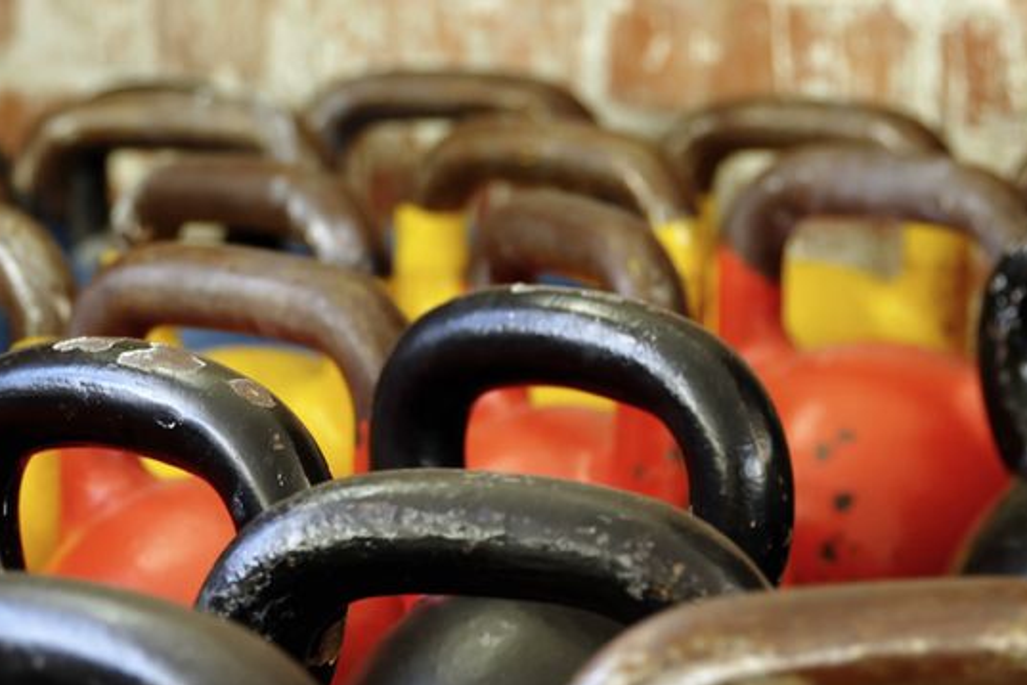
[request] Under 8.9 ft from the camera, the black painted handle at (461,552)?
[reply] yes
[request] How far off is the kettlebell handle at (892,678) from whoever took this picture?
[reply] 3.9 ft
[request] does point (813,431) exceed 10 ft in distance from the camera
[reply] no
